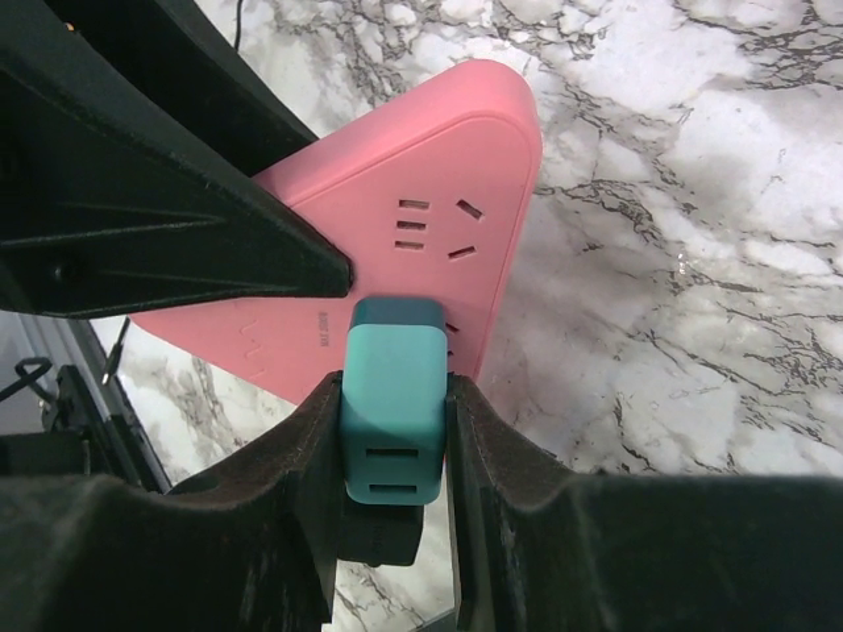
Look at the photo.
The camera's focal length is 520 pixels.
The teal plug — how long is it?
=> Around 5.5 centimetres
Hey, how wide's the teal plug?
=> Around 2.4 centimetres
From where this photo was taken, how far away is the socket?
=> Around 12.5 centimetres
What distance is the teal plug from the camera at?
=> Around 13.0 centimetres
